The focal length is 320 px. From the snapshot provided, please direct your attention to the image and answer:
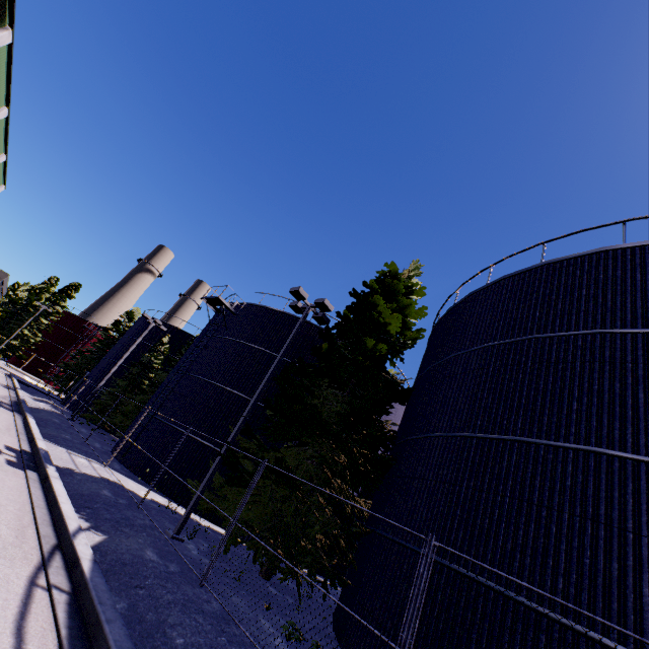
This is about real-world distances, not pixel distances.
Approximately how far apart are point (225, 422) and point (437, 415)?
12.2m

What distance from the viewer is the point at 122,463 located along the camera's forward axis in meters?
18.4

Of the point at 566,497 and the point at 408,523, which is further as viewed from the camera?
the point at 408,523

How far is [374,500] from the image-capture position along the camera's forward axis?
1246 cm

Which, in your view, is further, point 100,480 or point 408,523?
point 100,480

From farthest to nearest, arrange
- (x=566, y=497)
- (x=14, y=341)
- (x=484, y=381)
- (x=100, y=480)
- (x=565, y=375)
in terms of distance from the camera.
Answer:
(x=14, y=341)
(x=100, y=480)
(x=484, y=381)
(x=565, y=375)
(x=566, y=497)

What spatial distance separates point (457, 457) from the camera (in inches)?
347

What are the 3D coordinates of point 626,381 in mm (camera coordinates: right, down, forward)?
(6642, 1261, 7145)

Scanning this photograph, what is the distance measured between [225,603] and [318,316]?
1056 cm

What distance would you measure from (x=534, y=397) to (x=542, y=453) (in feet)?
4.80

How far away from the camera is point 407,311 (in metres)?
16.2

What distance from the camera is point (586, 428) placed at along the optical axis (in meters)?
7.03

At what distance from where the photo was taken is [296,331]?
47.1 ft

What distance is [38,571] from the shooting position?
17.6ft

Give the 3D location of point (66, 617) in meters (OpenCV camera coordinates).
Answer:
(-3.64, 4.13, 4.58)

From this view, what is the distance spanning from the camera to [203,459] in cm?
1719

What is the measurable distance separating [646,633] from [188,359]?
71.8 feet

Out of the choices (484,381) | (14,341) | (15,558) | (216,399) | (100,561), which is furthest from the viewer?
(14,341)

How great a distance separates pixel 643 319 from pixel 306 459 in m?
11.5

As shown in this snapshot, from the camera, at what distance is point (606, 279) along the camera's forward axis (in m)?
8.89

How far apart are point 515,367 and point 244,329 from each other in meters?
16.6

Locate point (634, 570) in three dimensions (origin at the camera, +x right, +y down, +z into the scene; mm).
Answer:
(5158, 4094, 5402)
